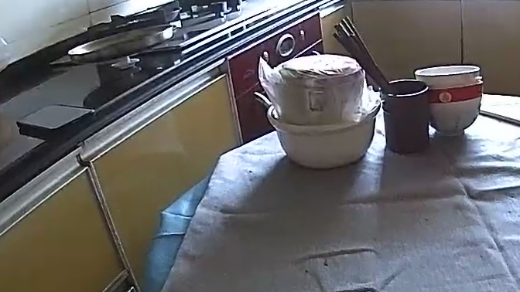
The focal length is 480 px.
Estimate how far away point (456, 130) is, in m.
0.813
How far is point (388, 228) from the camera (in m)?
0.598
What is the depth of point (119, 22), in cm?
112.9
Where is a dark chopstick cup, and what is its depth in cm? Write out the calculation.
Pixel: (407, 107)
Edge pixels: (405, 79), (407, 154)
Apparent span = √((407 - 405)² + (154 - 79)²) = 75 px
Physical span ≈ 12.6 cm
Depth = focal length × physical span / apparent span = 480 × 12.6 / 75 = 80.6 cm
